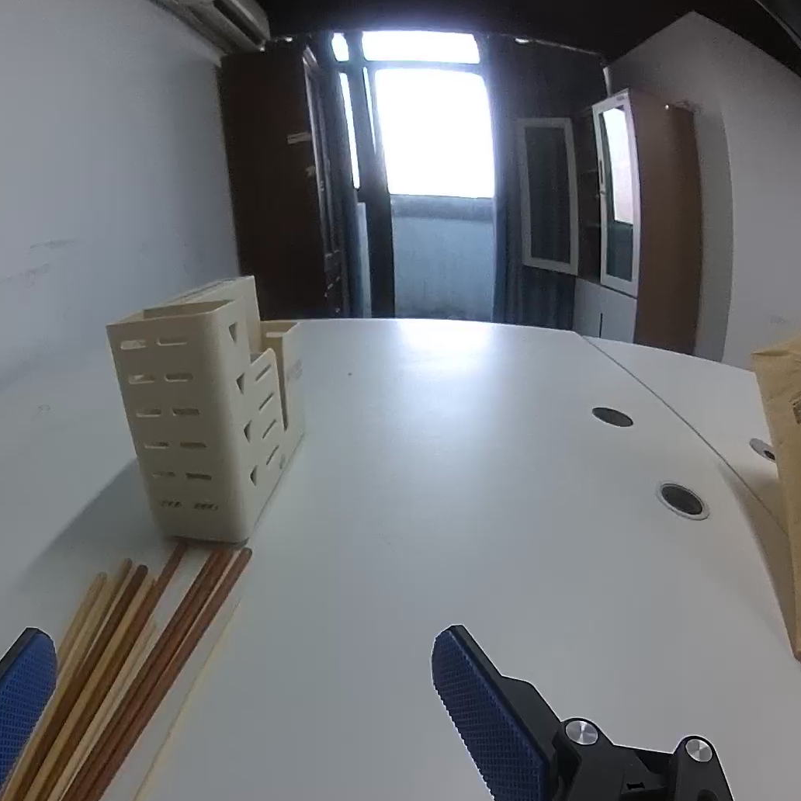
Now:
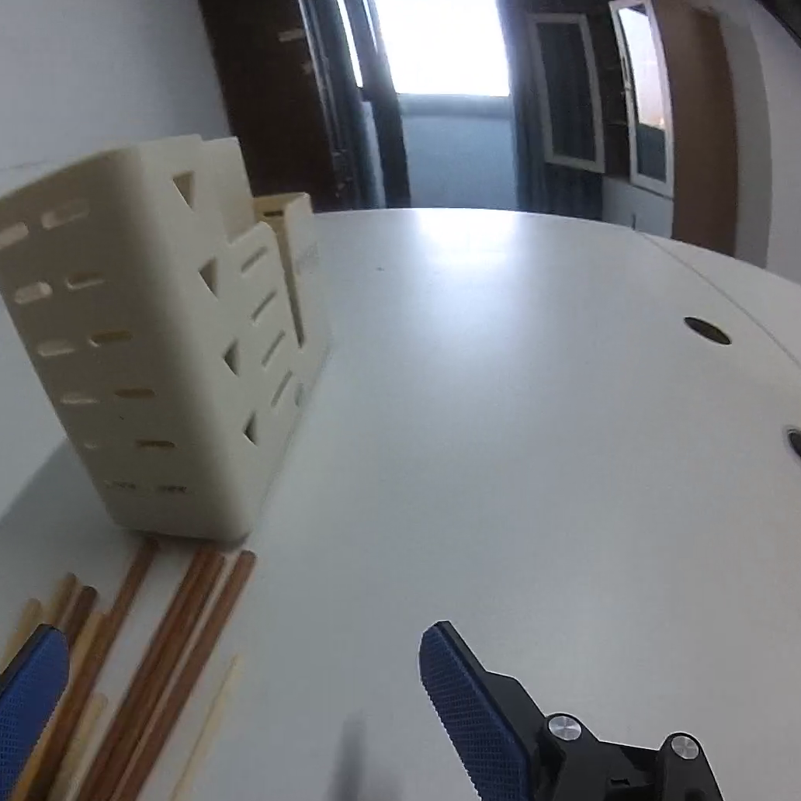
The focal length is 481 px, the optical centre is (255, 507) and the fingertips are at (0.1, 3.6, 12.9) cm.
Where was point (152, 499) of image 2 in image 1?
[188, 512]
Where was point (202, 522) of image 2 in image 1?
[219, 530]
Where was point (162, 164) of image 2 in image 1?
[225, 319]
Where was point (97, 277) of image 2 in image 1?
[184, 377]
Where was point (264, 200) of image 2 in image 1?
[268, 323]
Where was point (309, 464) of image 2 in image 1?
[286, 504]
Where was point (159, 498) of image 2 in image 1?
[193, 512]
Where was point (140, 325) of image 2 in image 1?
[206, 407]
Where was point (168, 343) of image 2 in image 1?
[218, 419]
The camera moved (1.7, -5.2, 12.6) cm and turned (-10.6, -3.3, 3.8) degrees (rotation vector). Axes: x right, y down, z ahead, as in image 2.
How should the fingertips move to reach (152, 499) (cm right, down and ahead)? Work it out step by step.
Match in image 1: (188, 512)
Lens distortion: small
Without the rotation = (188, 512) rotated by (10.6, 3.3, -3.8) degrees = (213, 426)
Disparity in y = 426 − 499 = -73 px
Pixels from centre = 426 − 507 = -81 px
Depth = (focal length × move down − pixels from centre × move ahead) / disparity = (481 × (-5.2) − (-81) × 12.6) / (-73) = (-2501.2 − (-1020.6)) / (-73) = -1480.6 / (-73) = 20.3 cm
Right of the camera = (x − centre x) × depth / focal length = (152 − 255) × 20.3 / 481 = -4.3 cm
Down from the camera = (y − centre y) × depth / focal length = (499 − 507) × 20.3 / 481 = -0.3 cm
From the fingertips = (right, down, depth) − fingertips = (-4.3, -0.3, 20.3) − (0.1, 3.6, 12.9) = (-4.4, -3.9, 7.4) cm
Between the fingers? no
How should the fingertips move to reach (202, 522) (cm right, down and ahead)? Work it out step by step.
Match in image 1: (219, 530)
Lens distortion: small
Without the rotation = (219, 530) rotated by (10.6, 3.3, -3.8) degrees = (245, 442)
Disparity in y = 442 − 522 = -80 px
Pixels from centre = 442 − 507 = -65 px
Depth = (focal length × move down − pixels from centre × move ahead) / disparity = (481 × (-5.2) − (-65) × 12.6) / (-80) = (-2501.2 − (-819)) / (-80) = -1682.2 / (-80) = 21.0 cm
Right of the camera = (x − centre x) × depth / focal length = (202 − 255) × 21.0 / 481 = -2.3 cm
Down from the camera = (y − centre y) × depth / focal length = (522 − 507) × 21.0 / 481 = 0.7 cm
From the fingertips = (right, down, depth) − fingertips = (-2.3, 0.7, 21.0) − (0.1, 3.6, 12.9) = (-2.4, -2.9, 8.1) cm
Between the fingers? no
